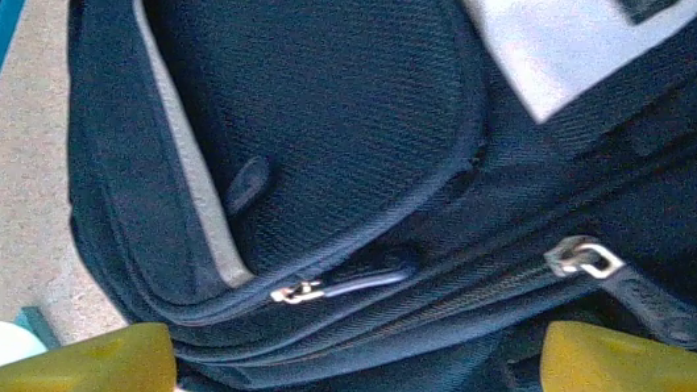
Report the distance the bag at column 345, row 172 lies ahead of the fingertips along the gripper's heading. About 7.1 centimetres
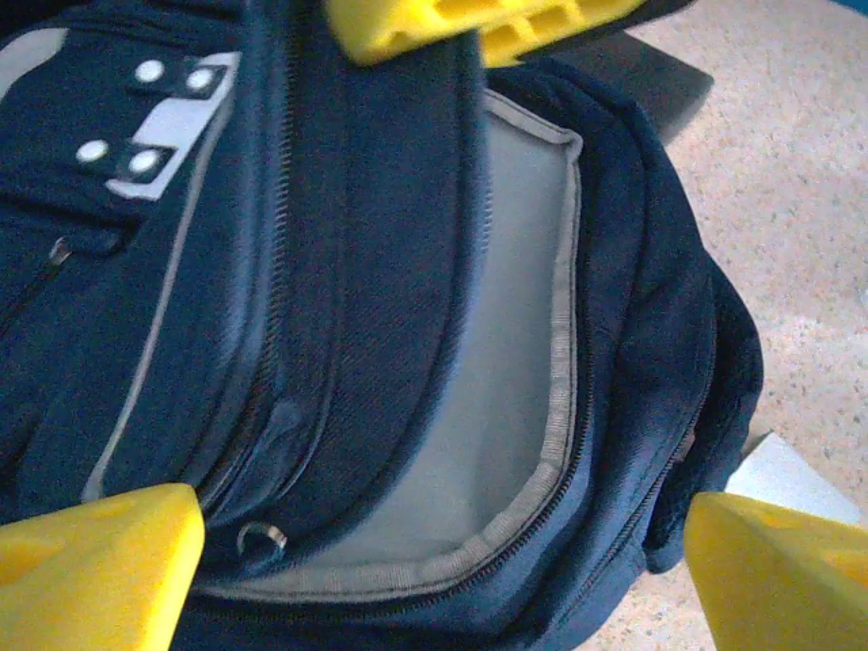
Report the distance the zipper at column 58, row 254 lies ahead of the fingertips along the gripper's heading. About 16.5 centimetres
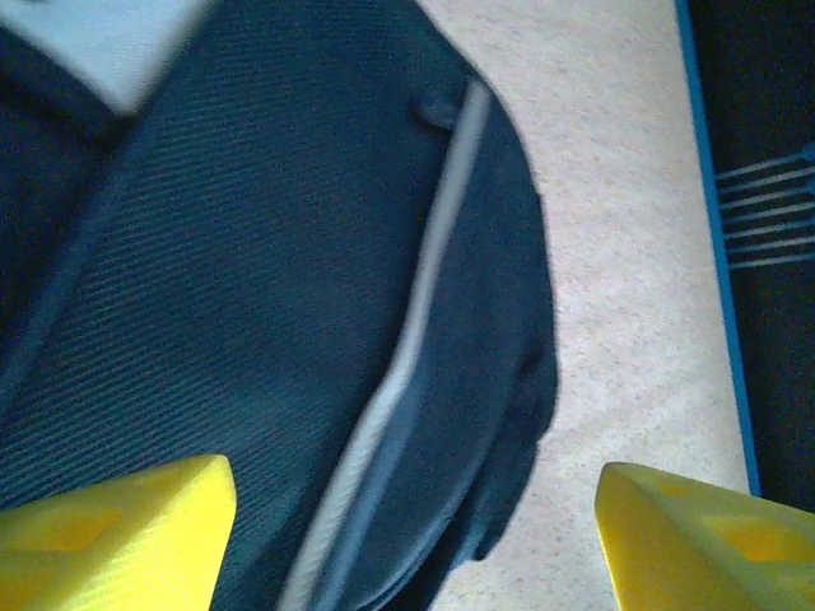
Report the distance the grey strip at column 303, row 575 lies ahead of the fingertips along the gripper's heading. About 3.7 centimetres
